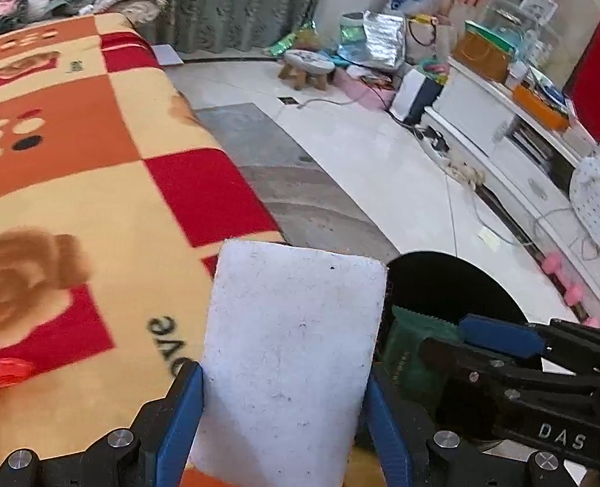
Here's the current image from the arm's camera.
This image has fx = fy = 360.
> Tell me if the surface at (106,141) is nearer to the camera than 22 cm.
no
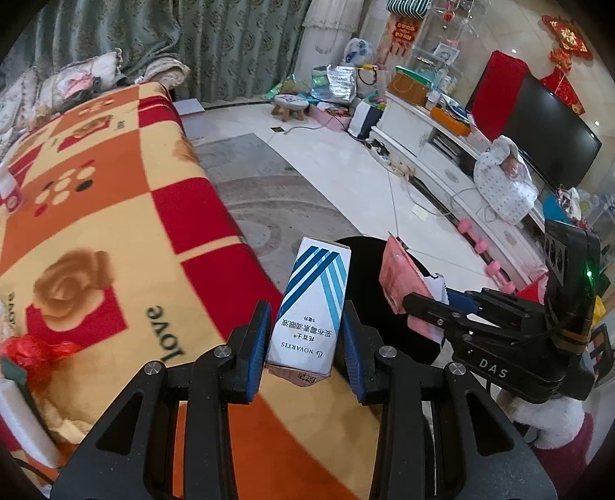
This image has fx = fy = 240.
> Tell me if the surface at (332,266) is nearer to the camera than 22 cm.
yes
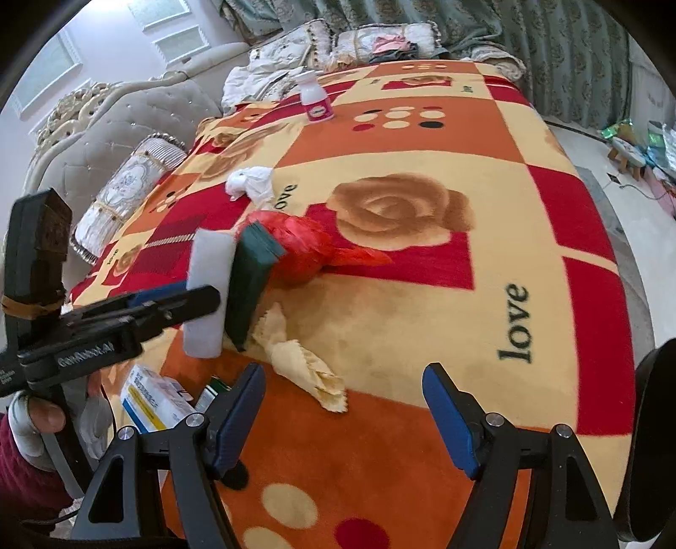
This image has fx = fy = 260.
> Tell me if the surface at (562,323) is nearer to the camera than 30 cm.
yes
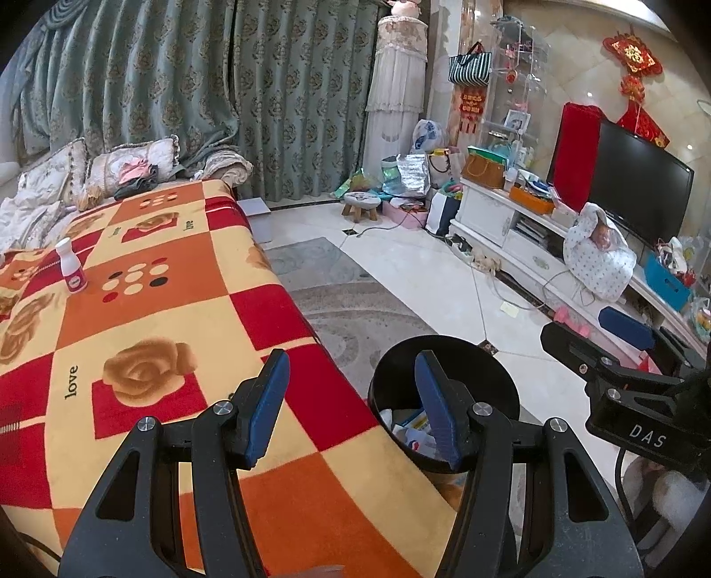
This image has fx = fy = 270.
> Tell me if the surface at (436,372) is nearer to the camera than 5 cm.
no
